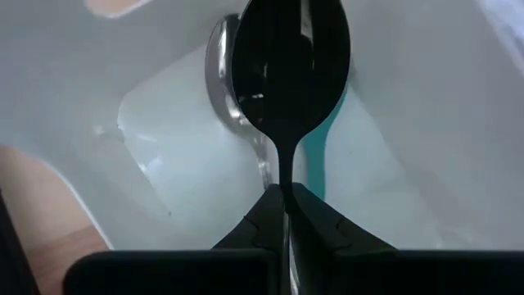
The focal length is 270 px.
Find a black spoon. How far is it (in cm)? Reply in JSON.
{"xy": [291, 49], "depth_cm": 9.2}
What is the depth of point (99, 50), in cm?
12.6
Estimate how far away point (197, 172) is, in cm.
14.1
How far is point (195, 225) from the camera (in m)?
0.14
